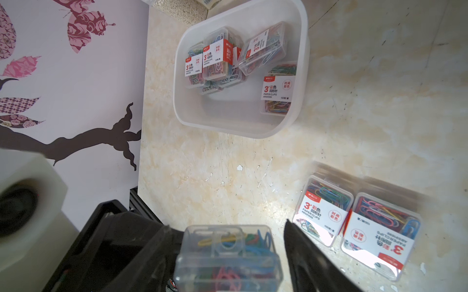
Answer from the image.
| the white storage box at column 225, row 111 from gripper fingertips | 255 millimeters |
